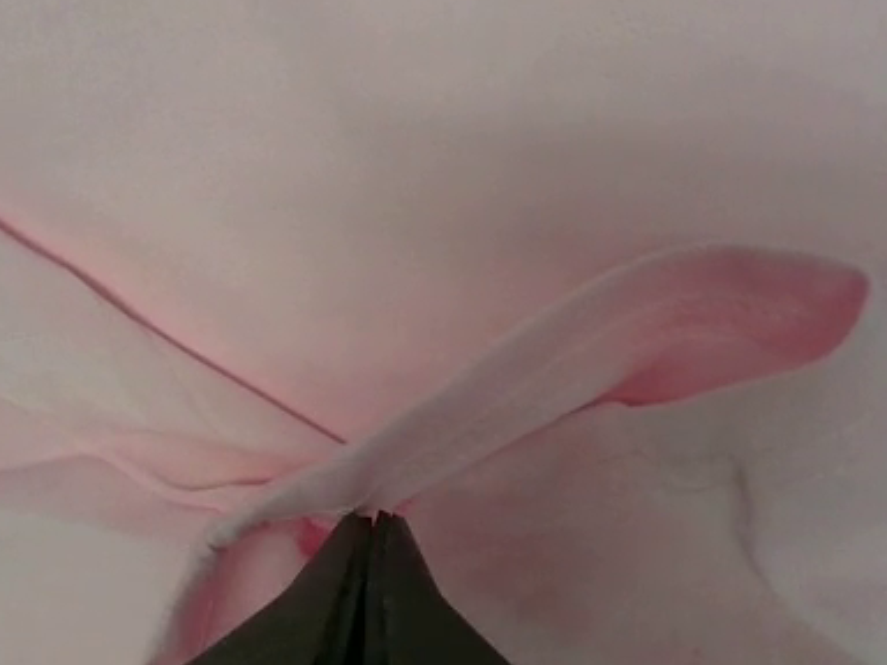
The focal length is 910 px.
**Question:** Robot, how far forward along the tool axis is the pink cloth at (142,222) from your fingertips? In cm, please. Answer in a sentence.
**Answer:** The fingertips would draw even with the pink cloth after a forward move of 5.7 centimetres.

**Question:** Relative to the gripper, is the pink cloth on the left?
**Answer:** Yep.

